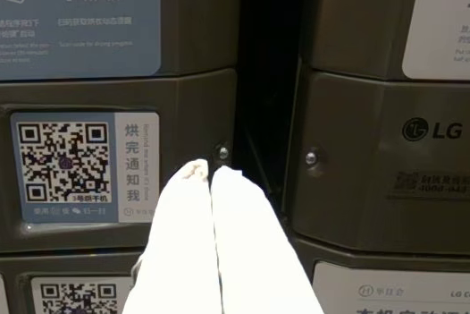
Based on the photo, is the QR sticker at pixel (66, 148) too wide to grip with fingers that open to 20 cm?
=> no
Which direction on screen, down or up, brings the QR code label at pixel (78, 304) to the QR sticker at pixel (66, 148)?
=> up
